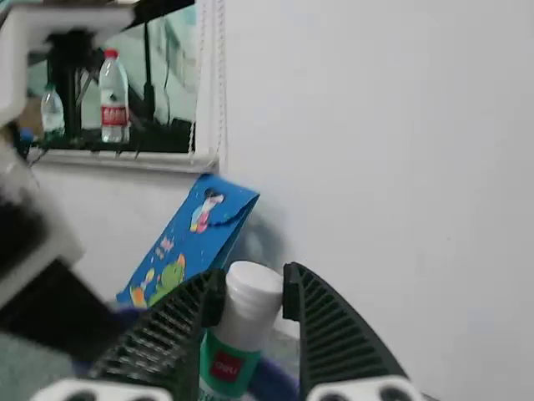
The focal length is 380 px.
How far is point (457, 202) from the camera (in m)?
0.420
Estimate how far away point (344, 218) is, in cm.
51.1
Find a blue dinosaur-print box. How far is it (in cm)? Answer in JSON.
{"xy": [195, 242], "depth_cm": 57.4}
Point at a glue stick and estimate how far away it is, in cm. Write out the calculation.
Pixel: (230, 348)
Edges: (214, 327), (264, 345)
Apparent size = sqrt((264 - 214)**2 + (345 - 327)**2) = 53 px
Real size ~ 1.7 cm
Distance from the camera = focal length * real size / apparent size = 380 * 1.7 / 53 = 12.2 cm
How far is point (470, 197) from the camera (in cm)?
41.2
